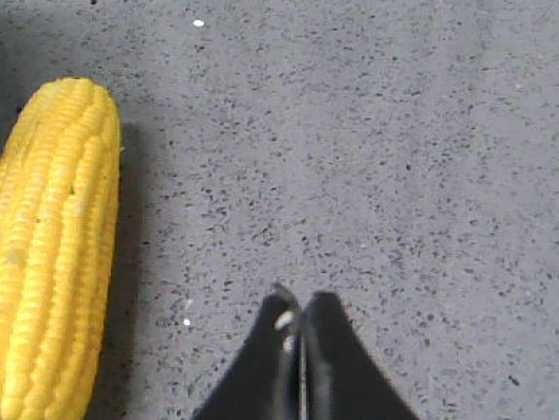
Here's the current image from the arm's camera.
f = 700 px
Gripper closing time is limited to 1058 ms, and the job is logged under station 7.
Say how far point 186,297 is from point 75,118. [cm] 8.3cm
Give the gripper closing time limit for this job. 1058 ms
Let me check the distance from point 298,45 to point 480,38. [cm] 10.0cm
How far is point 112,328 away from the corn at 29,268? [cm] 5.0cm
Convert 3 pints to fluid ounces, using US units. 48 US fluid ounces
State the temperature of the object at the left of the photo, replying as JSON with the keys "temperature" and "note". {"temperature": null, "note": "The temperature can't be told from a photo."}
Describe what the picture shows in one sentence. A yellow ear of corn lies at the left on a speckled grey surface, with the blurry dark tips of a gripper at the bottom.
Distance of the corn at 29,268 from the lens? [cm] 23.1cm
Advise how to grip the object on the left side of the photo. Gently, across its narrow middle.
